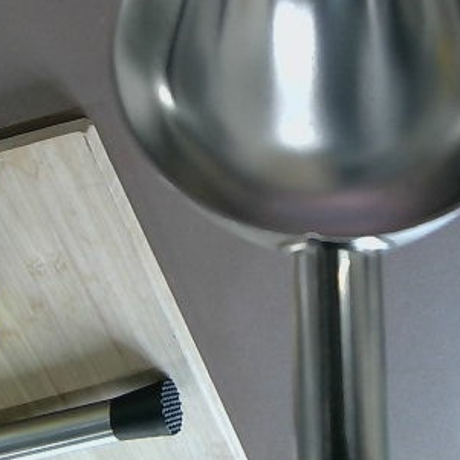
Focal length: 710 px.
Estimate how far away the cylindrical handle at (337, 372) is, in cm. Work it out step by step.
Physical size ≈ 1.5 cm
Edge pixels: (295, 373), (385, 372)
Apparent size = √((385 − 295)² + (373 − 372)²) = 90 px
Distance = focal length × physical size ÷ apparent size = 710 × 1.5 ÷ 90 = 11.8 cm
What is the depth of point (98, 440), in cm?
41.1
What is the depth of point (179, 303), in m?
0.421
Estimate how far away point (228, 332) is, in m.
0.432
